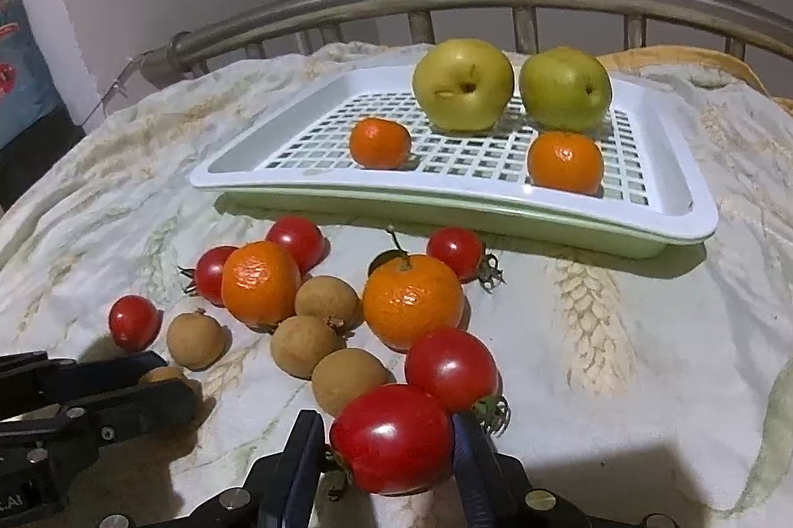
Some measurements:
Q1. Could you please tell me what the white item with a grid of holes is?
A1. It is a plastic basket tray with a pale green base.

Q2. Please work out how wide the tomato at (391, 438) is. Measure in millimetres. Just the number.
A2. 31

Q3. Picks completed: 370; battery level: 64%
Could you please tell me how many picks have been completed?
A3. 370 picks

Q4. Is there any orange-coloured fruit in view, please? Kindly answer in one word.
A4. Yes

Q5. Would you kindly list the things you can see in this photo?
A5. I can see tomatoes, small oranges, round brown fruits, two yellow-green fruits, a white and green plastic tray, a patterned cloth, a metal rail and black grippers.

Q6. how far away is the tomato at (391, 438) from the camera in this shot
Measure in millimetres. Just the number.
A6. 106

